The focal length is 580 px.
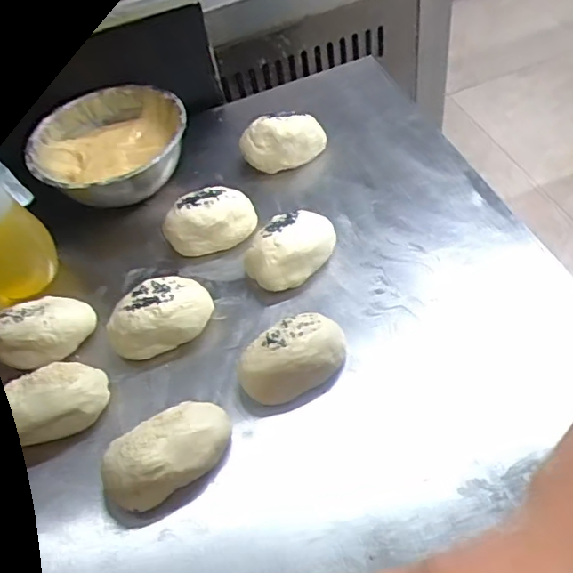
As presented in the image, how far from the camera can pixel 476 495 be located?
405 mm

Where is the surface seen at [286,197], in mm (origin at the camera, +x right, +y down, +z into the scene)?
(0, -96, 634)

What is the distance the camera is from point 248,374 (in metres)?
0.453

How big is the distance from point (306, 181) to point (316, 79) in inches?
6.68

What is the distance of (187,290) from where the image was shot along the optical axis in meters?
0.516

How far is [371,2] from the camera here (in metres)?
0.794

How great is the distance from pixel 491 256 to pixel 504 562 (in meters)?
0.385

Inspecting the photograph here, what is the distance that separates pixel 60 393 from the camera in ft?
1.514

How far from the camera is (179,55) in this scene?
0.670m

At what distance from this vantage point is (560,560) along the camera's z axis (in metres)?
0.235

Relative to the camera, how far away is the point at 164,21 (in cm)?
63.0

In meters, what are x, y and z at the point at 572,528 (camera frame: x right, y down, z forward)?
(0.122, 0.103, 0.249)

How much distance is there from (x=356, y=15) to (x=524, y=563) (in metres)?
0.743

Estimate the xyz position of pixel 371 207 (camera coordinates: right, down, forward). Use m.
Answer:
(0.086, -0.080, 0.591)

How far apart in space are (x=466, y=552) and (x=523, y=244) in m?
0.389

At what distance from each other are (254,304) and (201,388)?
92mm

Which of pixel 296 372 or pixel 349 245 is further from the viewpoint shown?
pixel 349 245

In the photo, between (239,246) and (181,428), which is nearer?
(181,428)

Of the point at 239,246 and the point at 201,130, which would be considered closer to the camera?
the point at 239,246

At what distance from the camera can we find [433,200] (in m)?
0.585

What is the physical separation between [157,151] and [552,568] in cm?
56.6

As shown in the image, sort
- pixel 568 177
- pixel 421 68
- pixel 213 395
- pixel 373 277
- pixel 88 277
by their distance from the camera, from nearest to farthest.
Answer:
pixel 213 395
pixel 373 277
pixel 88 277
pixel 421 68
pixel 568 177

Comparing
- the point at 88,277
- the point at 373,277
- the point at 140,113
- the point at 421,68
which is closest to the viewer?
the point at 373,277
